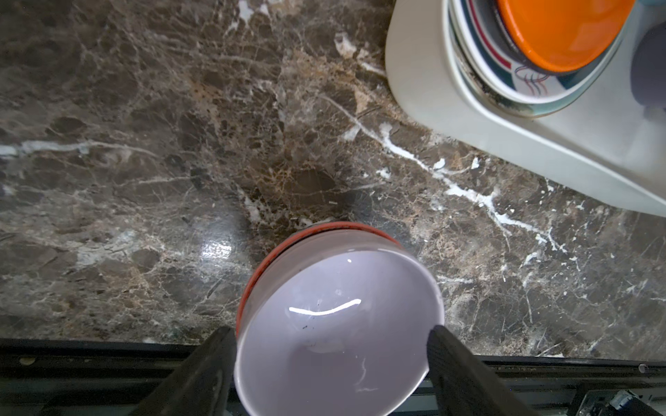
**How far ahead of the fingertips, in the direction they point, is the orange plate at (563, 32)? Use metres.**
roughly 0.137 metres

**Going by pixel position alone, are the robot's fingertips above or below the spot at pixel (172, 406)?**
above

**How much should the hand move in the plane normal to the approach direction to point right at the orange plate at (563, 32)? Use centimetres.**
16.8 centimetres to the right and 11.8 centimetres up

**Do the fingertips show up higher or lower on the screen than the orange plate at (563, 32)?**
lower

